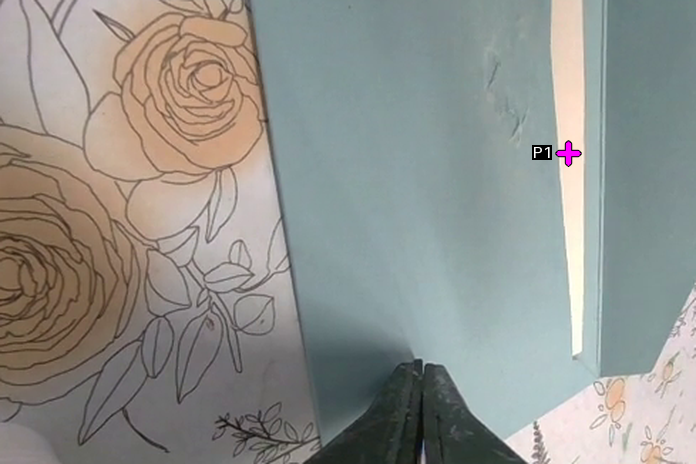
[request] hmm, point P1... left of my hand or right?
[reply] Right.
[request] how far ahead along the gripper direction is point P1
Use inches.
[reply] About 2.6 in.
